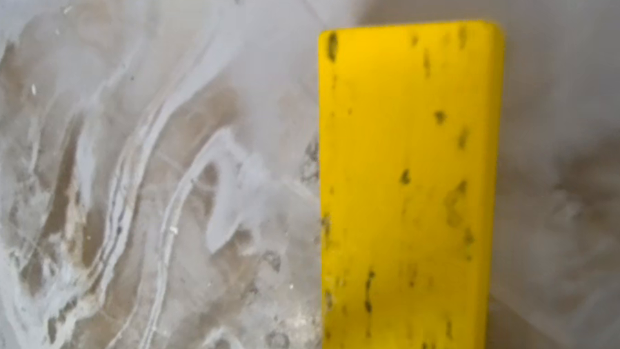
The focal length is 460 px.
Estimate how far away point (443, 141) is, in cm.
7.5
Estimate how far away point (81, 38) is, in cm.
12.5
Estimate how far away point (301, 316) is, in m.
0.11
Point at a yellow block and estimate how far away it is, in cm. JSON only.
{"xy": [409, 81], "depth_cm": 7.5}
